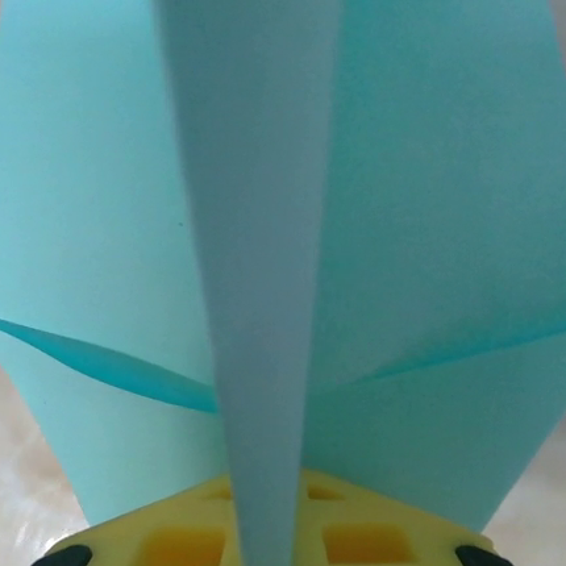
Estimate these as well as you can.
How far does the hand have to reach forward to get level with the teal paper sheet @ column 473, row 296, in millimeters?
24 mm
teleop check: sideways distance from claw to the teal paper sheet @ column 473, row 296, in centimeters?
Right 3.9 cm
